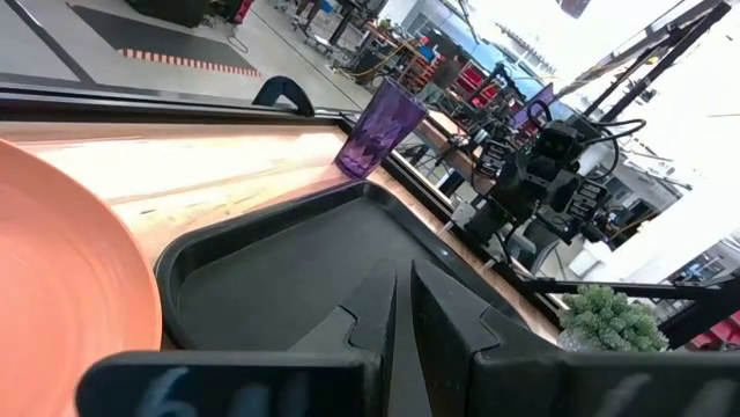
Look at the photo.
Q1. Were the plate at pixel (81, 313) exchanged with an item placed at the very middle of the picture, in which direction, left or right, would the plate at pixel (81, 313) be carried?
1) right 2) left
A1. 1

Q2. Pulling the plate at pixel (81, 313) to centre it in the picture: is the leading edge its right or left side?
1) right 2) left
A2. 1

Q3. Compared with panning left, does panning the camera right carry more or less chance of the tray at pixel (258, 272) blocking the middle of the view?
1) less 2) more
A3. 1

